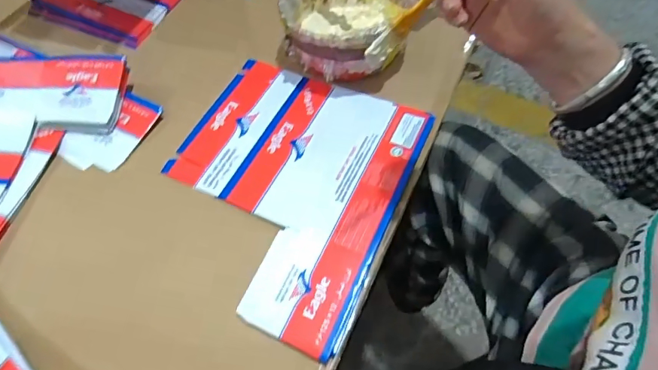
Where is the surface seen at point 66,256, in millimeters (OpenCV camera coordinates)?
(-323, 88, 507)

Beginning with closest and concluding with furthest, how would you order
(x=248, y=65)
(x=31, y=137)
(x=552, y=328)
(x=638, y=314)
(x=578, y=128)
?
(x=638, y=314) → (x=578, y=128) → (x=552, y=328) → (x=31, y=137) → (x=248, y=65)

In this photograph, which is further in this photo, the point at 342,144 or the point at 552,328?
the point at 342,144

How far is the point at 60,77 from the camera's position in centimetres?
58.9

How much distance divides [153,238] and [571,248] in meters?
0.492

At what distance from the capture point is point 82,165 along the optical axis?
0.557 meters

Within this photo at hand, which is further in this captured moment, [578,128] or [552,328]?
[552,328]

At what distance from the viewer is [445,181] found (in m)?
0.625

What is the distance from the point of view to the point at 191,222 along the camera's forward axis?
52.4cm

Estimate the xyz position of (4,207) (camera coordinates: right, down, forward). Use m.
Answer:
(-0.407, 0.028, 0.509)

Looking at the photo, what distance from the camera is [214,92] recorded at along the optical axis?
2.104 ft

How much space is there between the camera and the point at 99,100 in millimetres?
574

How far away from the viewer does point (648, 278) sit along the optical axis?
262 mm

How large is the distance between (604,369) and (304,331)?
0.891 feet

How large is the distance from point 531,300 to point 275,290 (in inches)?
11.02

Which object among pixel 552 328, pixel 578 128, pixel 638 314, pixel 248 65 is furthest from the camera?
pixel 248 65

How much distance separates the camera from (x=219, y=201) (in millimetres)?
532

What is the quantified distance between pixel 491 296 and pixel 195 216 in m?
0.382

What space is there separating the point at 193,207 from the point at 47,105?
0.881ft

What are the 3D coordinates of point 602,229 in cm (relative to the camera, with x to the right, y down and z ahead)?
(32.7, 5.3, 55.0)

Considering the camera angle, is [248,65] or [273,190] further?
[248,65]

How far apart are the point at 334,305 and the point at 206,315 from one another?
5.70 inches

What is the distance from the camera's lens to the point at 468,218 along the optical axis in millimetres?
606
